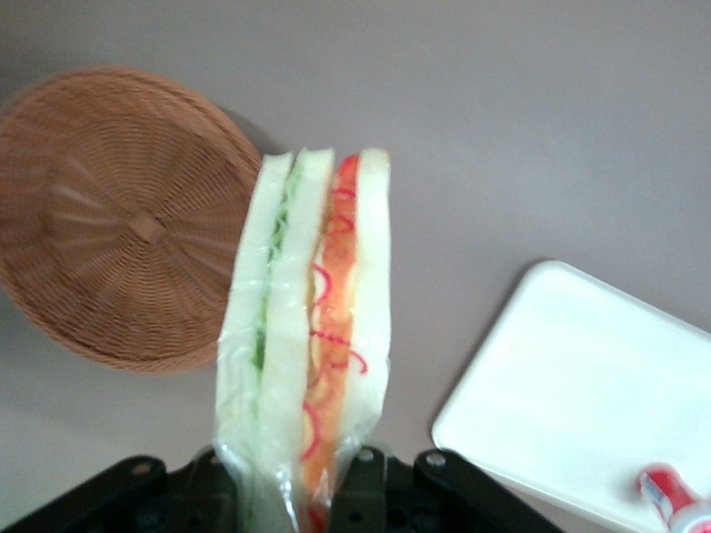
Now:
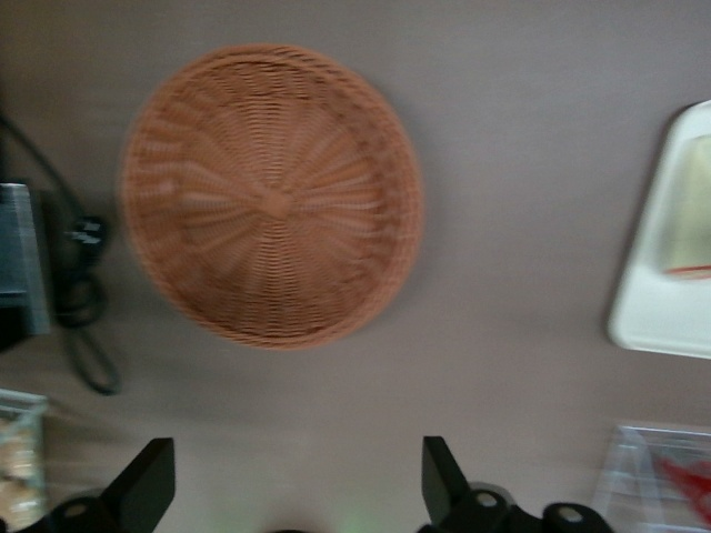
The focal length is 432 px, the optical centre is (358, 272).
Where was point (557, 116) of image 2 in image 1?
[434, 229]
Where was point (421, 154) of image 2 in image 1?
hidden
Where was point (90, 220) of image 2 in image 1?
out of view
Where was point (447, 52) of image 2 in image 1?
[351, 139]
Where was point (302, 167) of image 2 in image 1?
[184, 198]
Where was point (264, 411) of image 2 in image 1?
[87, 416]
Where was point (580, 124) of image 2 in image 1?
[452, 243]
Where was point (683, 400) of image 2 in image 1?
hidden
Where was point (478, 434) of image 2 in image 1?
hidden
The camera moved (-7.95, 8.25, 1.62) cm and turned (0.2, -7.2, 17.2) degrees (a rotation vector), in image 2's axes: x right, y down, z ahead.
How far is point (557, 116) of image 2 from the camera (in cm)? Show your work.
In image 1: (434, 229)
Lens distortion: small
Without the rotation = (434, 229) rotated by (-0.2, 7.2, -17.2) degrees = (474, 200)
Shift in y = 200 − 116 = 84 px
Pixels from centre = 200 − 272 = -72 px
Depth = (focal length × move down − pixels from centre × move ahead) ÷ shift = (432 × 8.25 − (-72) × 1.62) ÷ 84 = (3564 − (-116.64)) ÷ 84 = 3680.64 ÷ 84 = 43.8 cm
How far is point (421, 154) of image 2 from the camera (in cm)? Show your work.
In image 1: hidden, so can't triangulate
Depth by eye ≈ 44.7 cm
